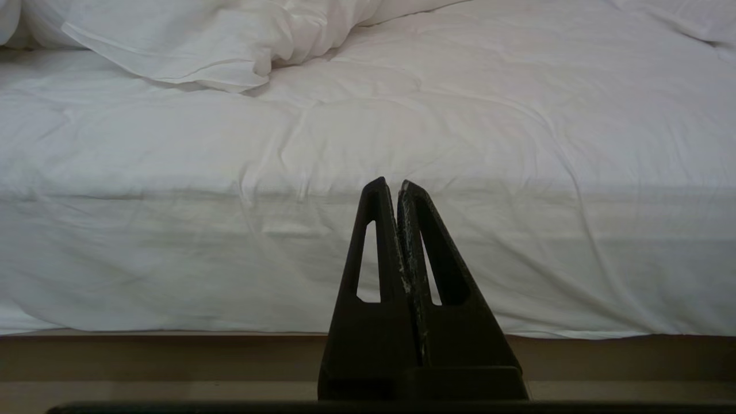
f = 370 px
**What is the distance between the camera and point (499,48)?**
66.7 cm

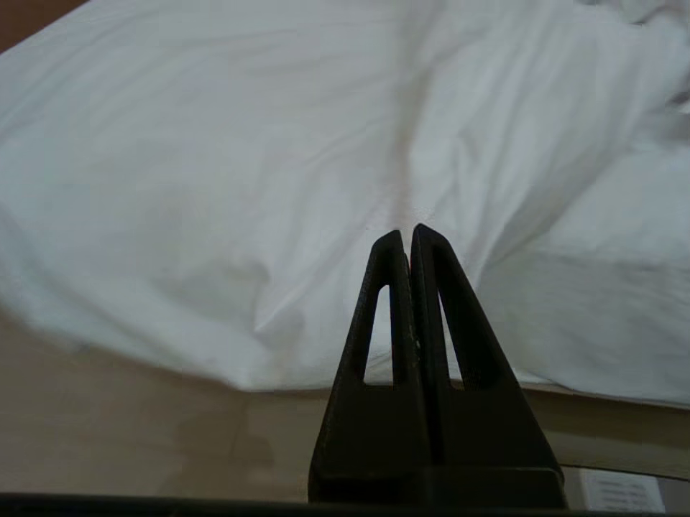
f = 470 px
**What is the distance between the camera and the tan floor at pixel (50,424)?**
89.0 cm

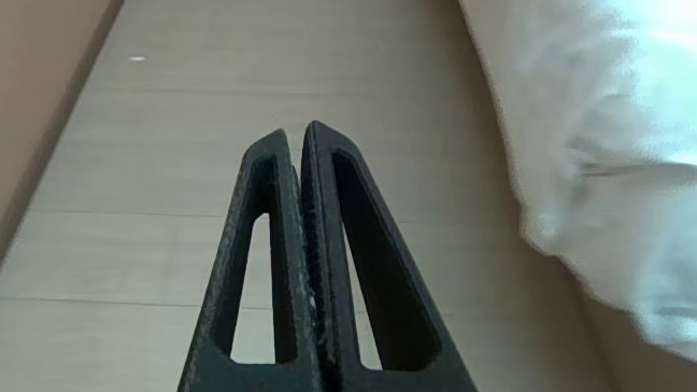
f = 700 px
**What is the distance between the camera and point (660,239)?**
57.2 cm

